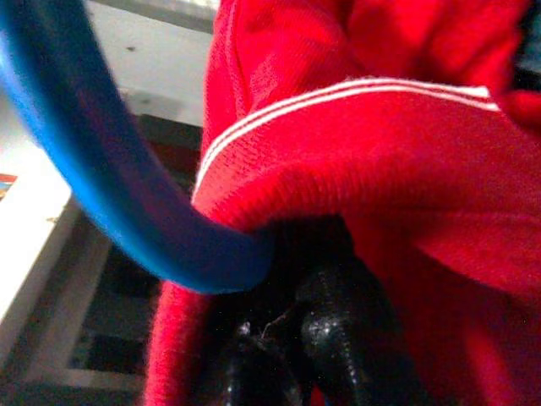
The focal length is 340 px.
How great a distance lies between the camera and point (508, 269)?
6.6cm

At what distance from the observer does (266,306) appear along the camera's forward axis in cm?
6.0

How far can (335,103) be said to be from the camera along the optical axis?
6.4 cm

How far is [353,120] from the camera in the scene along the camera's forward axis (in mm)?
60

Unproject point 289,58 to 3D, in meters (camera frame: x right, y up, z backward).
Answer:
(0.005, 0.034, -0.083)

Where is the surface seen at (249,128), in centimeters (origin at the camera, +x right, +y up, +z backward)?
(-0.4, 1.4, -6.7)

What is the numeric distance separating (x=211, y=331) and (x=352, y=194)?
34 millimetres

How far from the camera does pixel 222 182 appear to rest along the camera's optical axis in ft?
0.198

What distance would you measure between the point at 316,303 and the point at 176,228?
0.027 m

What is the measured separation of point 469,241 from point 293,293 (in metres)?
0.034

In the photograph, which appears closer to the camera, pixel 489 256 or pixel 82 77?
pixel 82 77

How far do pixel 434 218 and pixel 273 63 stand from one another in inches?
2.03

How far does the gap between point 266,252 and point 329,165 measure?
0.019 metres

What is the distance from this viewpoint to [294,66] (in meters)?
0.081

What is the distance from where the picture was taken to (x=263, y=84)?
0.081 m

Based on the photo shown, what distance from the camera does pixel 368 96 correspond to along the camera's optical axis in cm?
6.4

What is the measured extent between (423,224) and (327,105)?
28 millimetres

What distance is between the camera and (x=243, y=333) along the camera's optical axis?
0.057 m

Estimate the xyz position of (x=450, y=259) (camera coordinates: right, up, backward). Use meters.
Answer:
(0.036, -0.012, -0.068)

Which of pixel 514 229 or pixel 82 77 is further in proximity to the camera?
pixel 514 229
